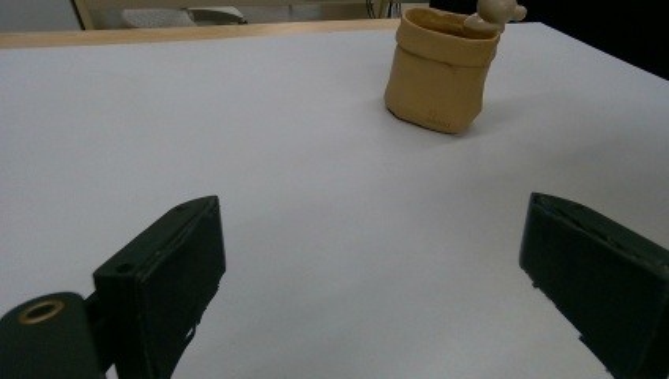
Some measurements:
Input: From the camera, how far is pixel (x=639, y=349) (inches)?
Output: 2.4 in
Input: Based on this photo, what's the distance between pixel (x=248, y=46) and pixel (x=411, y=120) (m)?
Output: 0.200 m
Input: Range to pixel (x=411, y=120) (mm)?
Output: 289 mm
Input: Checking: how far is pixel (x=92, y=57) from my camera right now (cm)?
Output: 30.9 cm
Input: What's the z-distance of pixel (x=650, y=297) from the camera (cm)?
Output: 6.0 cm
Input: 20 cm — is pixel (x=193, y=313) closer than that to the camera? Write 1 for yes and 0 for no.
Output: 1
